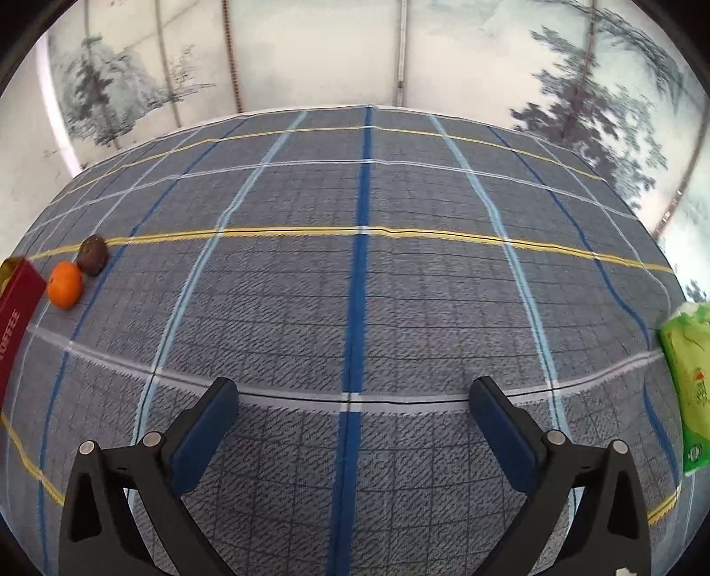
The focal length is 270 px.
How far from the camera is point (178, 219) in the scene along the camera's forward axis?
193 mm

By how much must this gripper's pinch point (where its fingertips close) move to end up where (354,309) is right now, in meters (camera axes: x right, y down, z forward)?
(-0.001, -0.032, 0.009)

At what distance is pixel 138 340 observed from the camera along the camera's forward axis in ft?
0.412

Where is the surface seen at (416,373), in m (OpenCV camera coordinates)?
(0.028, 0.032, 0.117)

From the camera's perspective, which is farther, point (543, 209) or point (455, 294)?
point (543, 209)

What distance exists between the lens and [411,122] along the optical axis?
0.329 metres

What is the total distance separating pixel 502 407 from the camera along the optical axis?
7.9 cm

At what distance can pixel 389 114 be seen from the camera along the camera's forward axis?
0.347 meters

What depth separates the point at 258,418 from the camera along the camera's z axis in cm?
10.5

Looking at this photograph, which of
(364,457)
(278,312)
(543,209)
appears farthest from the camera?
(543,209)

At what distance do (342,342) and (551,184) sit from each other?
30.9cm

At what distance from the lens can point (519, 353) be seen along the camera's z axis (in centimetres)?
12.1

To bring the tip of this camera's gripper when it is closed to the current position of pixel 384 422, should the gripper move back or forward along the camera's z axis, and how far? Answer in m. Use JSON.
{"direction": "back", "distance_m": 0.025}

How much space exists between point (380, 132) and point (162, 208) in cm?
26.6

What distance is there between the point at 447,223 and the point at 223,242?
0.516 ft

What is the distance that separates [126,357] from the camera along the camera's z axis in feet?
0.388

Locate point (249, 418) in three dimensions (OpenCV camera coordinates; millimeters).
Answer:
(-45, 51, 105)

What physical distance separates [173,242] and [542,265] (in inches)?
10.81

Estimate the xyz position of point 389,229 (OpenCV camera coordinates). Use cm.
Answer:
(2.4, -4.7, 17.5)

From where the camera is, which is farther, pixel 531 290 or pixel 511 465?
pixel 531 290

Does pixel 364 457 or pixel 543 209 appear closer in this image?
pixel 364 457

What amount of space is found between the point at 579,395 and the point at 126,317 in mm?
277

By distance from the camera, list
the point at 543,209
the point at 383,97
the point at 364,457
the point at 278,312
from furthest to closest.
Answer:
the point at 383,97
the point at 543,209
the point at 278,312
the point at 364,457

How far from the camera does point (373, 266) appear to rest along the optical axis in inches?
6.12

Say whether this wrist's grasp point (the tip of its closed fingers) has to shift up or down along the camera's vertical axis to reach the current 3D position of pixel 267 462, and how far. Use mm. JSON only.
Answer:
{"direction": "down", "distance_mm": 30}

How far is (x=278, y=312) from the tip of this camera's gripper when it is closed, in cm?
5.1

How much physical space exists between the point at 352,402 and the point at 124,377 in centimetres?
13.0
